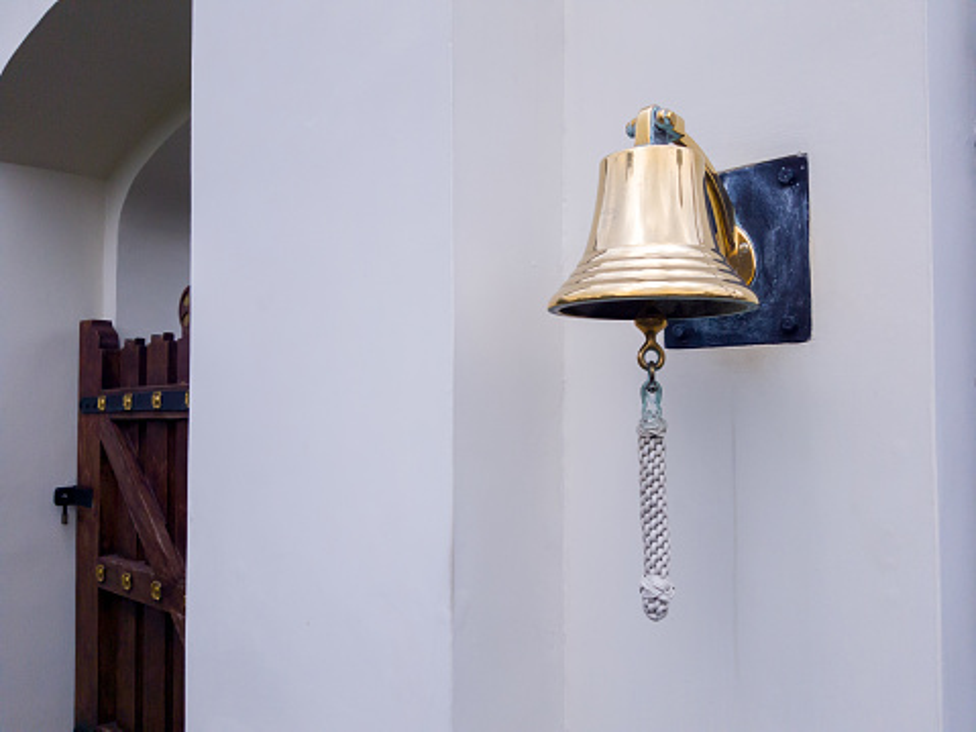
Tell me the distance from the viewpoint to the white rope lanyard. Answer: 103.1 centimetres
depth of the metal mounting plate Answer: 108.9 centimetres
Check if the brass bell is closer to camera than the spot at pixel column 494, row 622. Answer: yes
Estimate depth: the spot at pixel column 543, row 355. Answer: 127.6 centimetres
